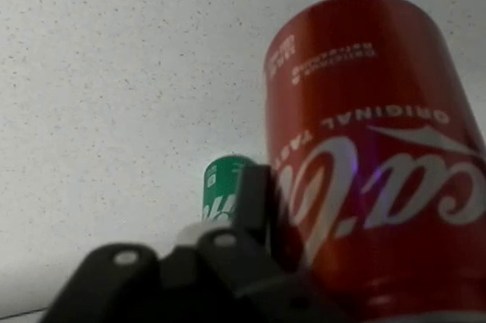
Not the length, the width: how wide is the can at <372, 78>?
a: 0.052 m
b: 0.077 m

a

